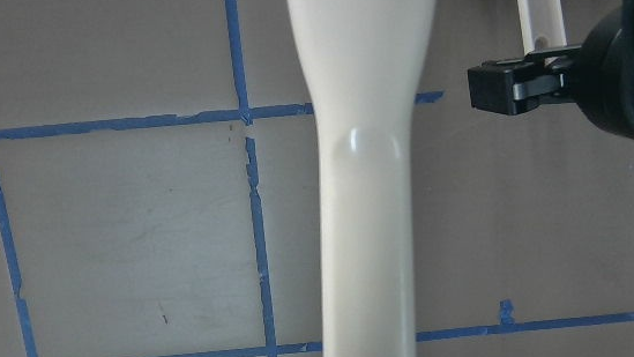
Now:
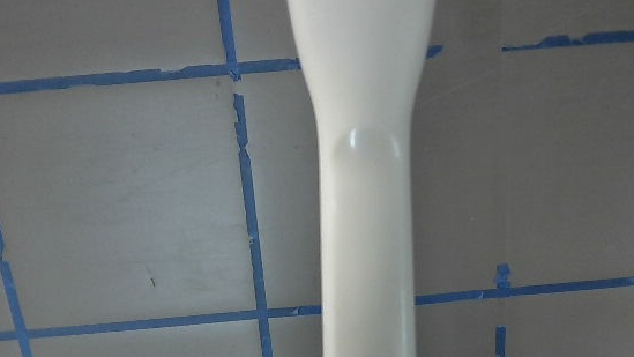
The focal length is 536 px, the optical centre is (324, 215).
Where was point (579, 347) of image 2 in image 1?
out of view
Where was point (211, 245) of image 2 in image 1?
[222, 282]
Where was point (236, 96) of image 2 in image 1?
[247, 139]
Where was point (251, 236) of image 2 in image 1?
[261, 273]
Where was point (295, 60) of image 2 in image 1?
[303, 104]
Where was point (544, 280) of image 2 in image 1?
[547, 315]
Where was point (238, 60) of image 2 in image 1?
[250, 106]
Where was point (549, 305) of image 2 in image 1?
[552, 340]
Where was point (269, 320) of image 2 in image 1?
out of view
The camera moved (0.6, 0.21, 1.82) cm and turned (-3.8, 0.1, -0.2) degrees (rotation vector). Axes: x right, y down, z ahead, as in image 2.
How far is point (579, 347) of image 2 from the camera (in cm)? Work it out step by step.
In image 1: out of view, so can't triangulate
Depth by eye ≈ 55.9 cm
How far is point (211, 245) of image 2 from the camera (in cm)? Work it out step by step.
In image 1: (222, 282)
Lens distortion: small
With the camera's turn undone = (222, 282) rotated by (3.8, -0.1, 0.2) degrees = (221, 246)
Parallax in x = 221 - 211 = 10 px
Pixels from centre = 221 - 324 = -103 px
Depth = (focal length · move right - pixels from centre · move ahead) / parallax = (536 · 0.6 - (-103) · 1.82) / 10 = (321.6 - (-187.46)) / 10 = 509.06 / 10 = 50.9 cm
